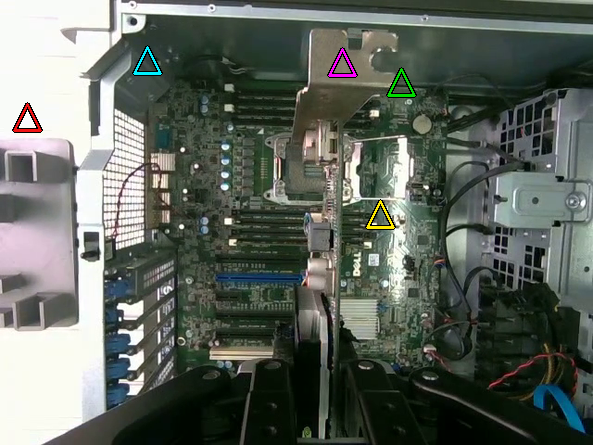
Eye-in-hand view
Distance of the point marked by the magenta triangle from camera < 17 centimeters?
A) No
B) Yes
B) Yes
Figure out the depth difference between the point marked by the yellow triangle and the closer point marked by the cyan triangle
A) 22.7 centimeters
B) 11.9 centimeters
B) 11.9 centimeters
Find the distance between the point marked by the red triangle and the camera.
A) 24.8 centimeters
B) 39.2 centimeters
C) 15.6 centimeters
B) 39.2 centimeters
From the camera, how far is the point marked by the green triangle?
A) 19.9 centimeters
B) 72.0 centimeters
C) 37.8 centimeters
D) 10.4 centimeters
C) 37.8 centimeters
